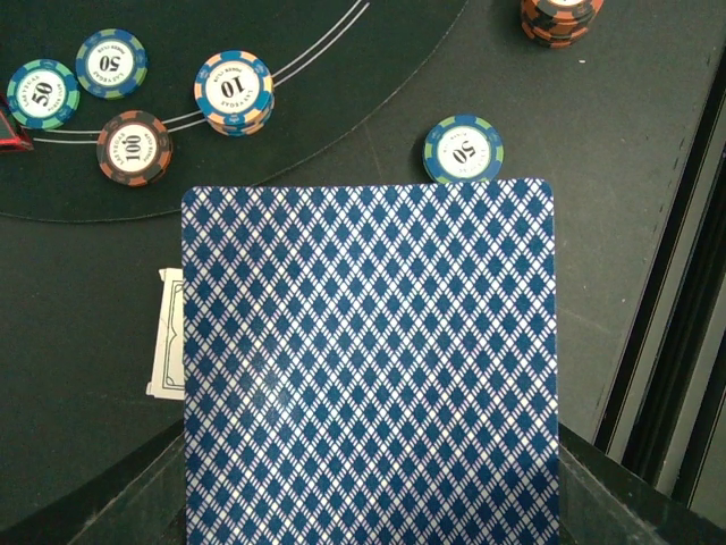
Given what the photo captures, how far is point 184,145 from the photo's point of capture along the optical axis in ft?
0.802

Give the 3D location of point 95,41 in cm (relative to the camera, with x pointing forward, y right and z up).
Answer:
(24.6, -15.0, 13.1)

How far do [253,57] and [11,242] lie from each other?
169mm

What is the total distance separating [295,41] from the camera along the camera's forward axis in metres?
0.246

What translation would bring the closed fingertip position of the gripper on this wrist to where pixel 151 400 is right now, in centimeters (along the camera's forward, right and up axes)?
(14.1, -11.4, -3.3)

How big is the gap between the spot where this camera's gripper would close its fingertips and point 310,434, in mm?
26

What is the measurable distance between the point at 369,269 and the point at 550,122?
0.211 m

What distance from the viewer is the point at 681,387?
0.228 metres

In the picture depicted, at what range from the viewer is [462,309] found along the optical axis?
0.236 feet

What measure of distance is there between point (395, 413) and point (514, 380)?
0.065 ft

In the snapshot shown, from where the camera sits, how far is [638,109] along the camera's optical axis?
0.238m

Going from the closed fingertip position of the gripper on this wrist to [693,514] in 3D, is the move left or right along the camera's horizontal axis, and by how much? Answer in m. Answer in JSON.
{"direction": "right", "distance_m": 0.042}

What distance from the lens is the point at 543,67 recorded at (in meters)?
0.242

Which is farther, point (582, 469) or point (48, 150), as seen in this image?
point (48, 150)

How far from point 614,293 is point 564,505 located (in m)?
0.192

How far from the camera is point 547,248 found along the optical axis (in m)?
0.071

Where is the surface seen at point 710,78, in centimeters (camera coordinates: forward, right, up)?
(23.8, 18.8, 10.7)

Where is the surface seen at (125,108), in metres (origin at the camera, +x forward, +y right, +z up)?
(0.247, -0.134, 0.094)

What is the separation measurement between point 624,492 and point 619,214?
0.210 metres

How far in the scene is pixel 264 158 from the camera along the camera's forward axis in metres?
0.242

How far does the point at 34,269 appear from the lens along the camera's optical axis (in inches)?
9.59

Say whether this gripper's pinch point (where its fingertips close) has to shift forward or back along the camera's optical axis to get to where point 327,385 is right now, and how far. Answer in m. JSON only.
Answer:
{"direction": "back", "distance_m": 0.023}

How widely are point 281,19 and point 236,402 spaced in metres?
0.241

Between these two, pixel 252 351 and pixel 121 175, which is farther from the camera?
pixel 121 175
